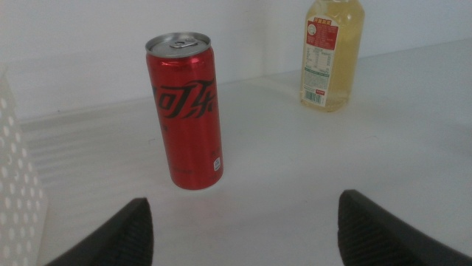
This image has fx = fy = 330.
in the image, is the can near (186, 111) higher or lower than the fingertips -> higher
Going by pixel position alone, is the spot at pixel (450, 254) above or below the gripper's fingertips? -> below
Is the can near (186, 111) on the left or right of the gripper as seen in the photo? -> left
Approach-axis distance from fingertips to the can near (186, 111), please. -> approximately 0.165 meters
